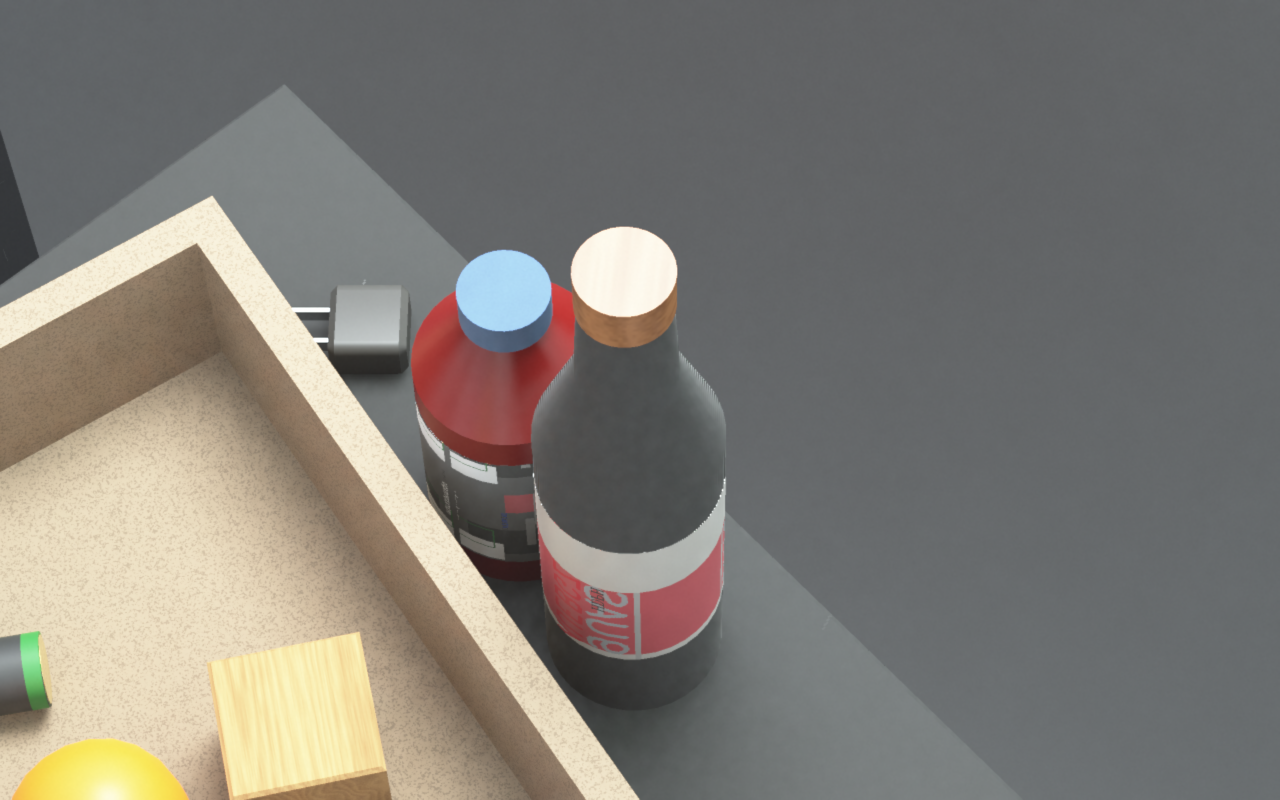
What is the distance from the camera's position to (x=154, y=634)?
1.17 metres

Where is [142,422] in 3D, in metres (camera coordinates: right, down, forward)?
(-0.176, 0.008, 1.207)

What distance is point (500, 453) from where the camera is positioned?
3.604 feet

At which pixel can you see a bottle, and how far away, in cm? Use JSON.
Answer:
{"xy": [489, 404], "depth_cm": 108.8}

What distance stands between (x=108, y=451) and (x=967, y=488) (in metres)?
0.93

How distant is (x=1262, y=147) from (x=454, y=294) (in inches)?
45.35

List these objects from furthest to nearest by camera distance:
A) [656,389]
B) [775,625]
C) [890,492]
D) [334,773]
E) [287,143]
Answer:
[890,492], [287,143], [775,625], [334,773], [656,389]

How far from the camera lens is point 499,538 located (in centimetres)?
115.0

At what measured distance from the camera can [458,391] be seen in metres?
1.09

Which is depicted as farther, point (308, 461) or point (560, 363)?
point (308, 461)

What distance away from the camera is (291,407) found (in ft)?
3.80

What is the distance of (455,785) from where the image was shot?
44.73 inches

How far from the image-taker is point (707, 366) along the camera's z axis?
208.9cm

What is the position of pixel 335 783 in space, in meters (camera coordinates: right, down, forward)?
(-0.097, 0.122, 1.086)

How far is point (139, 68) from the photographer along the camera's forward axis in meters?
2.21

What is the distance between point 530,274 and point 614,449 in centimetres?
8.6

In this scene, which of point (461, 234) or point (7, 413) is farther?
point (461, 234)

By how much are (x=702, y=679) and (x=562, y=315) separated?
0.474ft
